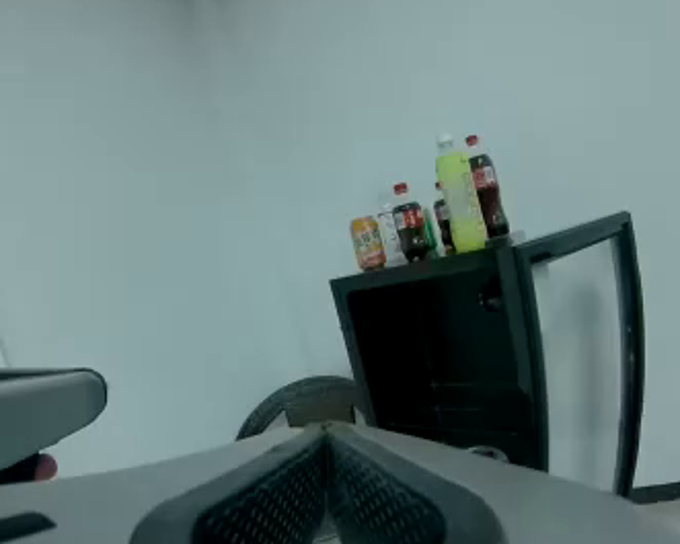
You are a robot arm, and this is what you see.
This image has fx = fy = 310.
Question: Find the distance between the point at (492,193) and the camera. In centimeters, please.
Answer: 66.9

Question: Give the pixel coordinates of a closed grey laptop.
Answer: No closed grey laptop visible

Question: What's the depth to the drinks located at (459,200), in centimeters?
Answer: 55.0

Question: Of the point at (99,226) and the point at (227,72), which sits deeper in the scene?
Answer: point at (227,72)

